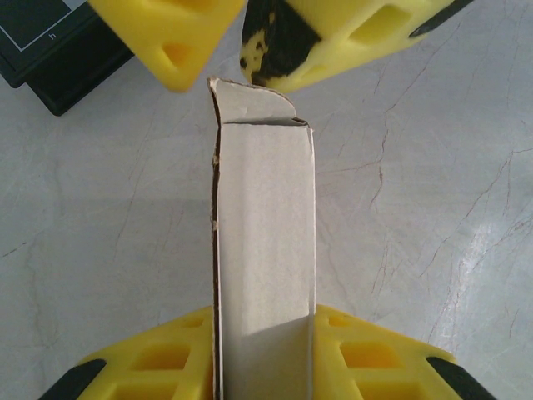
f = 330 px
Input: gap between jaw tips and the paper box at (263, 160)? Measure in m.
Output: approx. 0.048 m
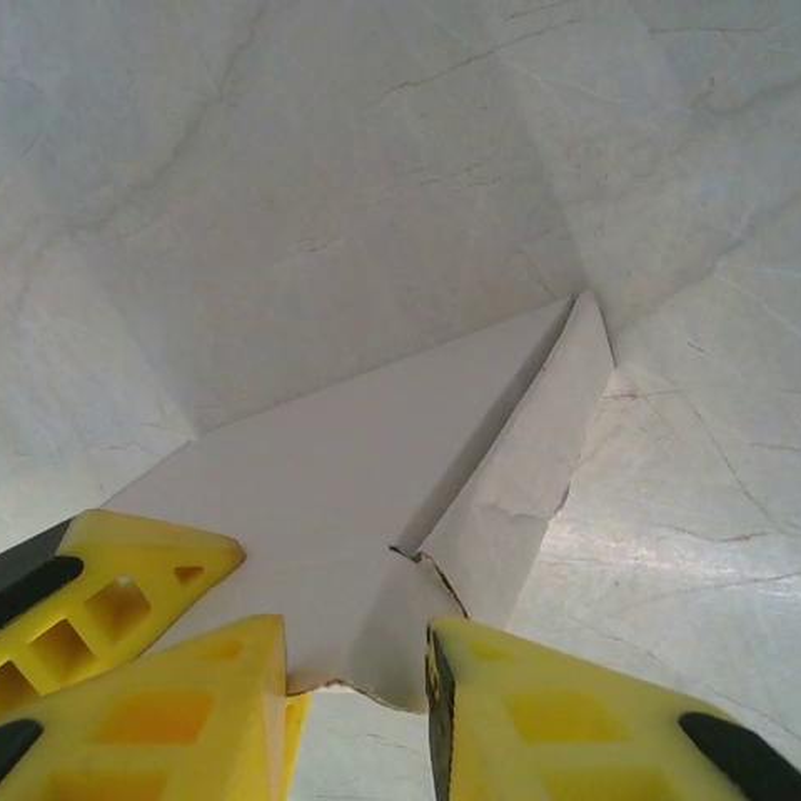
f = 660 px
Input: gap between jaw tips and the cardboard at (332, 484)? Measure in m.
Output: approx. 0.072 m
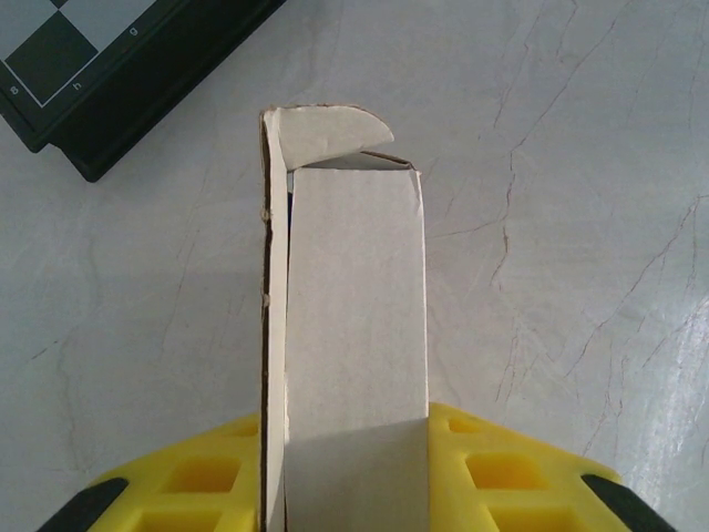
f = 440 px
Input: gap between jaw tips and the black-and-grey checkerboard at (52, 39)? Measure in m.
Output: approx. 0.257 m
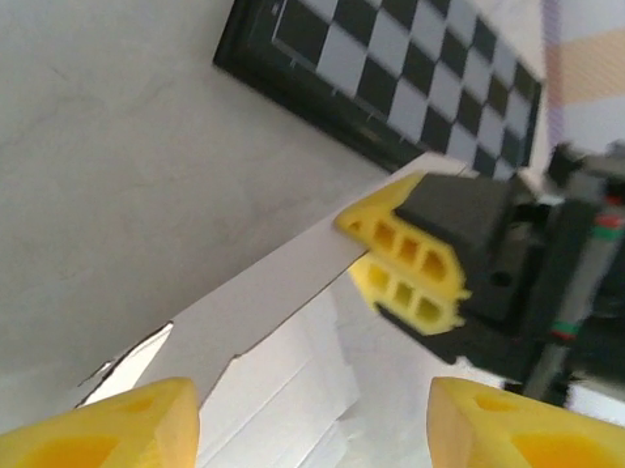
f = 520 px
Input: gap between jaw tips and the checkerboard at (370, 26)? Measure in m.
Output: approx. 0.355 m
